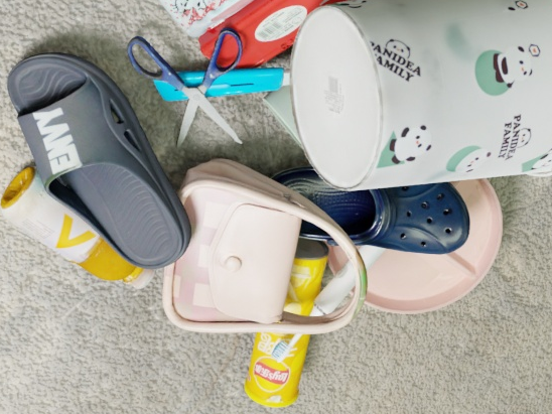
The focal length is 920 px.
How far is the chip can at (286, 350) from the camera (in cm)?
116.0
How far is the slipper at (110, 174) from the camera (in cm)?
95.6
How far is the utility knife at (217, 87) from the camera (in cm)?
102.1
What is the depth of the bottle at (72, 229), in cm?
102.9
